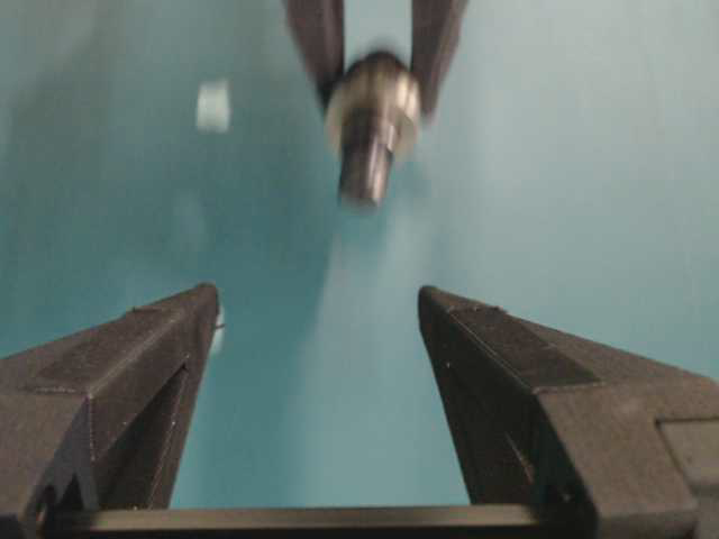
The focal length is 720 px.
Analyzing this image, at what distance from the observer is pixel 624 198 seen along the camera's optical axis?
0.27 m

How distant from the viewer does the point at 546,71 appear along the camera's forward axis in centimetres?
28.0

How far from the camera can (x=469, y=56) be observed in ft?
0.91

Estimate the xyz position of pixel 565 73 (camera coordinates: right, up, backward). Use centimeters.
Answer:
(8.7, 7.5, -28.1)

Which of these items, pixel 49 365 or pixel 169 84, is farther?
pixel 169 84

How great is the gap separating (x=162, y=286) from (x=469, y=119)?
0.13 metres

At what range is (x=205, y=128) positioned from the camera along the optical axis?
250mm

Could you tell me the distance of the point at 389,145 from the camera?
194mm

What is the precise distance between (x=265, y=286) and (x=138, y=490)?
12.2cm

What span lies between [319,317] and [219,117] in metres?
0.08

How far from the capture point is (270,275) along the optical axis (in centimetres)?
23.5

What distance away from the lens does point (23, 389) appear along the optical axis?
8.4cm

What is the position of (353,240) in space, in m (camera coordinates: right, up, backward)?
(0.003, 0.008, -0.243)

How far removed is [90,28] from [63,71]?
0.067 ft

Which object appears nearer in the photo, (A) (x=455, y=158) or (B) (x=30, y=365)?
(B) (x=30, y=365)

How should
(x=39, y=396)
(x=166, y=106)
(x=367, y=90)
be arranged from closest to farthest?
(x=39, y=396) < (x=367, y=90) < (x=166, y=106)

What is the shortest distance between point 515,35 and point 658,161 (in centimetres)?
7.5

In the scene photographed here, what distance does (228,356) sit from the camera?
0.734 ft

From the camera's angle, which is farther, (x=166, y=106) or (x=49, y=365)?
(x=166, y=106)

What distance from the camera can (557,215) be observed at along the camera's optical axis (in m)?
0.26

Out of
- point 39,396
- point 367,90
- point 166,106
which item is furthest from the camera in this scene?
point 166,106

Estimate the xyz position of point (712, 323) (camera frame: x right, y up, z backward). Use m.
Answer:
(0.130, -0.021, -0.251)

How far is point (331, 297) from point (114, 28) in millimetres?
128
